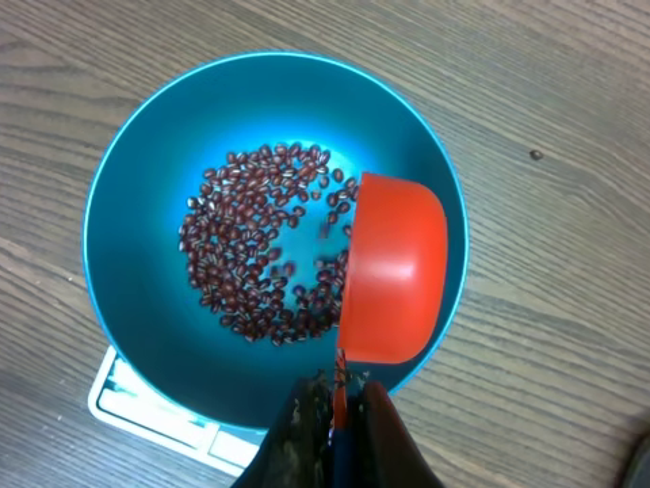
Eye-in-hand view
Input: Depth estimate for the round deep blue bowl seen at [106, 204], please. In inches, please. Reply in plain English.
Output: The depth is 7.8 inches.
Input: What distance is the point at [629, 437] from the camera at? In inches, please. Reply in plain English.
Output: The depth is 11.6 inches.
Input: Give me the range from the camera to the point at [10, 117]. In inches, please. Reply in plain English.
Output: Somewhere near 11.5 inches.
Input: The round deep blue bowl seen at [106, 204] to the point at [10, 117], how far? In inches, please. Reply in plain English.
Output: Looks like 6.1 inches.
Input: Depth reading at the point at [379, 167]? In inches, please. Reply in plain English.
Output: I'd estimate 9.6 inches.
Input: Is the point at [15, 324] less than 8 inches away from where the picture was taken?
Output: no
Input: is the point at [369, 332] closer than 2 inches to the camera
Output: no
